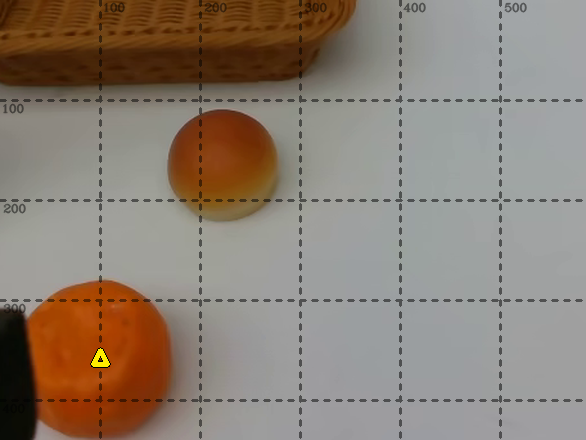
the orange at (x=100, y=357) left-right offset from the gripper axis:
Left by 96 millimeters
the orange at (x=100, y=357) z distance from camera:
361 millimeters
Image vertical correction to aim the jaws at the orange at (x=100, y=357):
Down
